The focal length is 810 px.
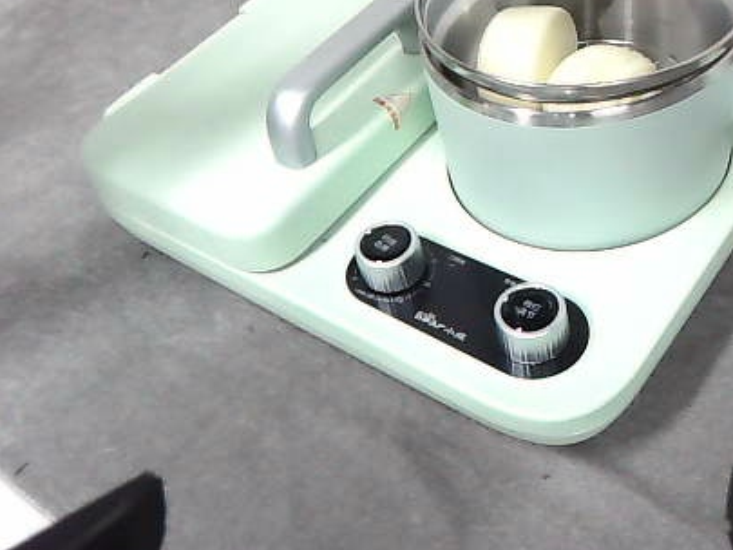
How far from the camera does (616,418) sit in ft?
1.18

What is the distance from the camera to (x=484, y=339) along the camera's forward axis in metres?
0.38

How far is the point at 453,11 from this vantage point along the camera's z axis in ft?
1.35

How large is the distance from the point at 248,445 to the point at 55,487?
106 mm

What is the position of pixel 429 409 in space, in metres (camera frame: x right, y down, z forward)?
(0.033, 0.071, 0.425)

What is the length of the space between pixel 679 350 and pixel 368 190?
19.1 centimetres

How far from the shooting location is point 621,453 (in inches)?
15.01

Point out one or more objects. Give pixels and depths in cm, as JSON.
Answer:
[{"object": "ridged bun", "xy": [601, 64], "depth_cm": 38.8}, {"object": "smooth bun", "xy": [527, 42], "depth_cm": 40.1}, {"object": "pot", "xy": [612, 160], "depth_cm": 35.4}]

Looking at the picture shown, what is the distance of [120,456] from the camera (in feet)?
1.49

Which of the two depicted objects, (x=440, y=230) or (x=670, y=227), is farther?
(x=440, y=230)

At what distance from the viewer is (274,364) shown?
0.47 metres

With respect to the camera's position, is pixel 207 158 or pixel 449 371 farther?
pixel 207 158

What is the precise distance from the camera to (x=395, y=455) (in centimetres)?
41.2

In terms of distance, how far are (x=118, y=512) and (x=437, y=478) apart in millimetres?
303

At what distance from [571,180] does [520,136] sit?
3.2cm

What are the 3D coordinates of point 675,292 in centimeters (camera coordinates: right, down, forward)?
(14.5, 0.8, 37.1)

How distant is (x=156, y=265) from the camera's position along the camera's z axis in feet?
1.81

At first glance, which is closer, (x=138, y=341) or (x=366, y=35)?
(x=366, y=35)
